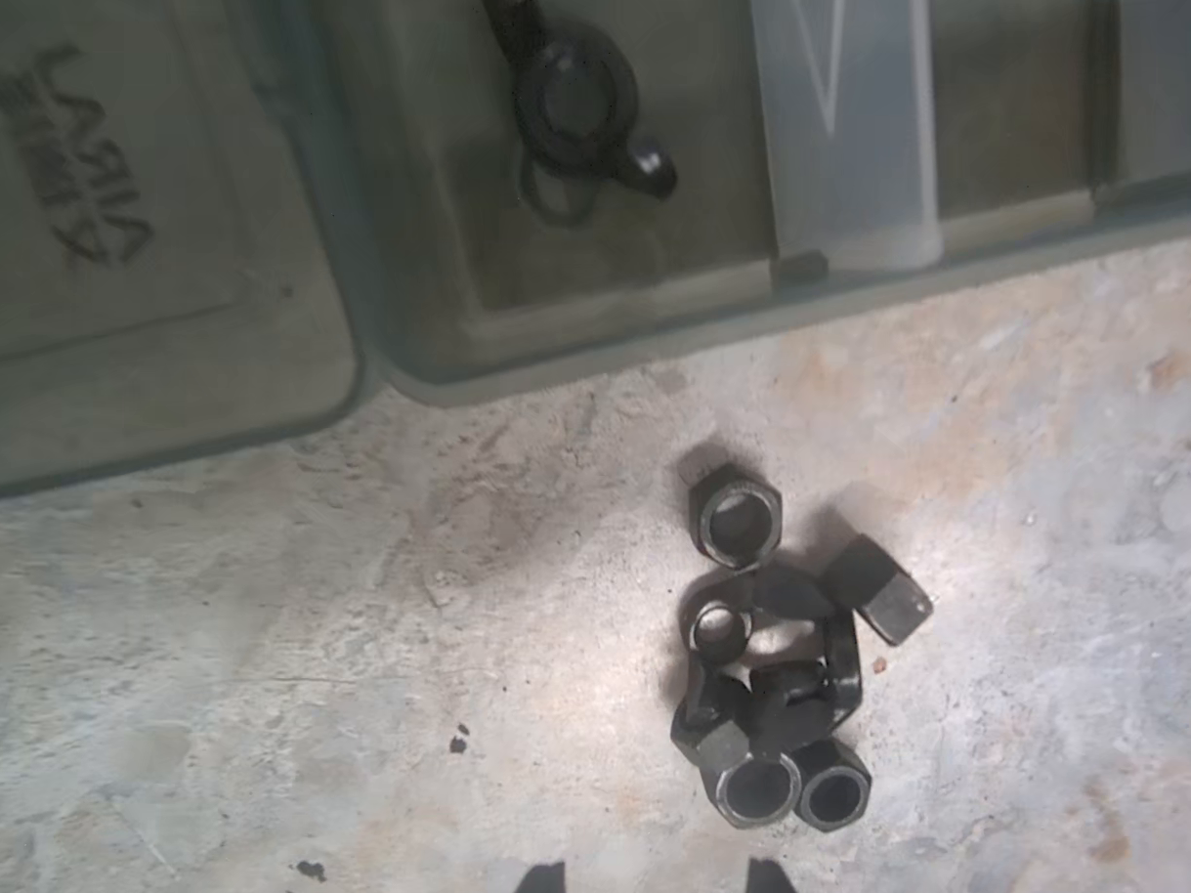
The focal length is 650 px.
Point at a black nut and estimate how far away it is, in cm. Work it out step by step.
Position in the image: (735, 504)
Endpoints: (692, 490), (776, 546)
Apparent size = sqrt((776 - 692)^2 + (546 - 490)^2) = 101 px
True size: about 2.0 cm
Distance from the camera = focal length * true size / apparent size = 650 * 2.0 / 101 = 12.9 cm
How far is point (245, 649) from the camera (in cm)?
13.7
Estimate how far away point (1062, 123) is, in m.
0.126
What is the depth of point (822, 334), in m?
0.134
